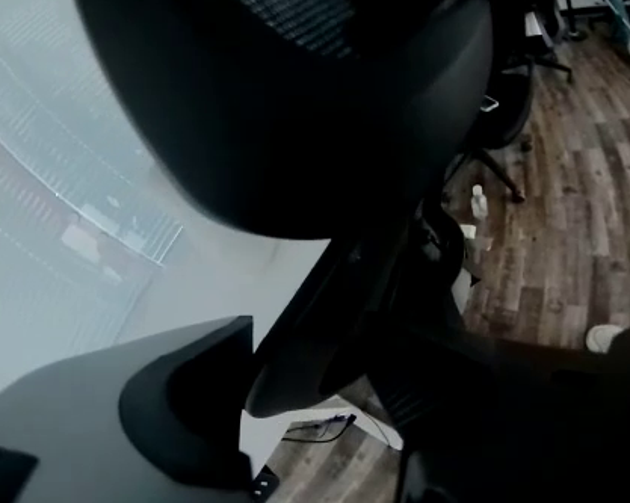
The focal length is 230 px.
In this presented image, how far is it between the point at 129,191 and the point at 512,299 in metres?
1.462

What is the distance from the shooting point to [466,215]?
3.554 feet

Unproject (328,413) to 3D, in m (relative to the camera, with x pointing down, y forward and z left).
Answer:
(0.583, 0.755, -0.049)

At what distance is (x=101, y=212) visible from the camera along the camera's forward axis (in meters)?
0.497

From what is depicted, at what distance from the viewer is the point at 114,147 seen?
47.7 centimetres

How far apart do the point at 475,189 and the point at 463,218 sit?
216mm

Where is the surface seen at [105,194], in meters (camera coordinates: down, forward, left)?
(-0.139, 0.492, 0.595)

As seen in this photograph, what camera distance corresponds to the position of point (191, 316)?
0.564 m

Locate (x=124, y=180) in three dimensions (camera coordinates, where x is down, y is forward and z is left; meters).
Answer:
(-0.186, 0.522, 0.554)

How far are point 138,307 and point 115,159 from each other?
0.452 meters

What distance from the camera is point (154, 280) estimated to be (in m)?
0.631

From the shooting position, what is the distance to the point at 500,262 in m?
0.897

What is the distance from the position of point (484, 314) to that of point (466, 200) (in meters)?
0.624

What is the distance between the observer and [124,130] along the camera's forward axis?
0.484 m

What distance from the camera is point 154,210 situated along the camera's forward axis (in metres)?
0.601

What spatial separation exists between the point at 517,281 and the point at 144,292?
1.424 metres

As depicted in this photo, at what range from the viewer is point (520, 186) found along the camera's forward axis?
94.1 cm

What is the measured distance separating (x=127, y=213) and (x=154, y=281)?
0.742 ft
